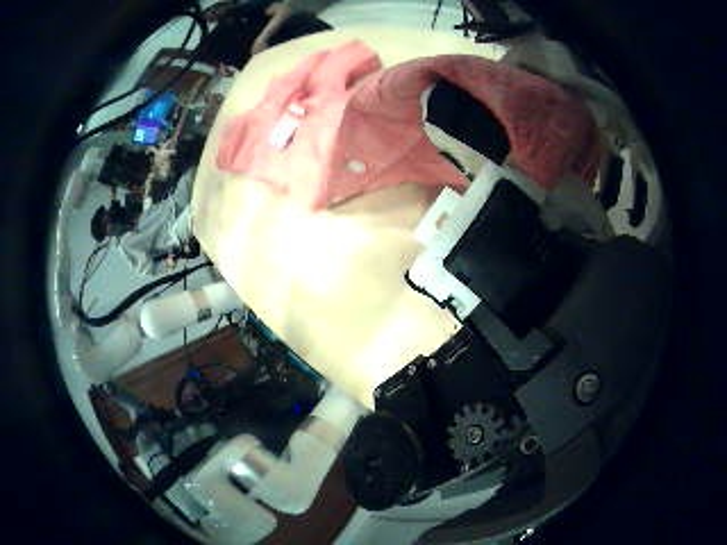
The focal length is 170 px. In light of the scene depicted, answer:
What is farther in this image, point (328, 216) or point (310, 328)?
point (310, 328)

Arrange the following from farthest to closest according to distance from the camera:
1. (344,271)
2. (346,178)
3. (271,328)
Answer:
1. (271,328)
2. (344,271)
3. (346,178)

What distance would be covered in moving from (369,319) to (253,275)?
292 millimetres

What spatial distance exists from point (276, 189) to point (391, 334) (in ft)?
1.078

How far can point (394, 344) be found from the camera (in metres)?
0.258

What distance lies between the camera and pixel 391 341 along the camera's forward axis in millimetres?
258

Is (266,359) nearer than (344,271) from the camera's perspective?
No

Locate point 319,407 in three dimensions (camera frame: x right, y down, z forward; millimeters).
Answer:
(-82, 296, 293)

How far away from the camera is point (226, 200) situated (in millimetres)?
372

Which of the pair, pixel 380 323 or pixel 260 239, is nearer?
pixel 380 323

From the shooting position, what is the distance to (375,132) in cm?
19.8

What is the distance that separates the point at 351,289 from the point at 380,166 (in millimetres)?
186

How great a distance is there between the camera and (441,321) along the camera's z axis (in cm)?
22.2

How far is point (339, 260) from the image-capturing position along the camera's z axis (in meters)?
0.268

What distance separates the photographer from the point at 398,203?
0.218 metres

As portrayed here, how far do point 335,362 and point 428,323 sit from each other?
20.2 centimetres

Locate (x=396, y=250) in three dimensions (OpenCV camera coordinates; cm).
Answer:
(5.2, -2.3, 23.1)

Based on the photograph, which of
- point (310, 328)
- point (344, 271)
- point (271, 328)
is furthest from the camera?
point (271, 328)

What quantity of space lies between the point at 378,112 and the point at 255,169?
255 mm

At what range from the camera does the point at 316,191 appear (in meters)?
0.246

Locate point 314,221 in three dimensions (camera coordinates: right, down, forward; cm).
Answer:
(-7.2, -7.7, 27.3)

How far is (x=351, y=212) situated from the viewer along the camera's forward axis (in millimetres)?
246

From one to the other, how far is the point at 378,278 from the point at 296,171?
0.715ft
